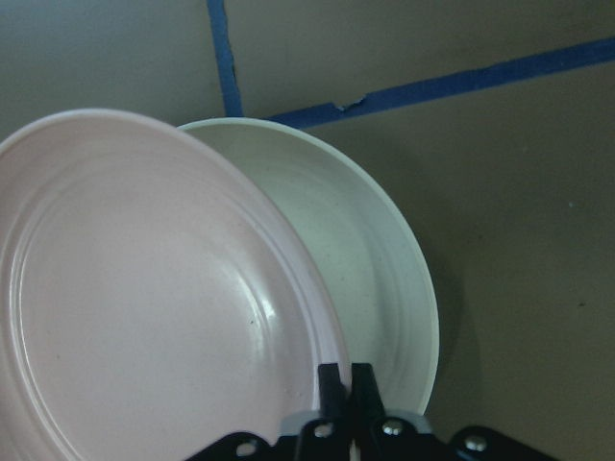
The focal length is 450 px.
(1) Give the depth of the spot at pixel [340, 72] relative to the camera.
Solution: 22.2cm
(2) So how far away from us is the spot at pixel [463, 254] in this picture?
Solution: 21.3cm
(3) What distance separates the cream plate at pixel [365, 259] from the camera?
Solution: 21.7cm
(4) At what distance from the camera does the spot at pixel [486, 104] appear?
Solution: 20.4cm
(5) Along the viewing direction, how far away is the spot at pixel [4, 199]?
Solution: 19.4cm
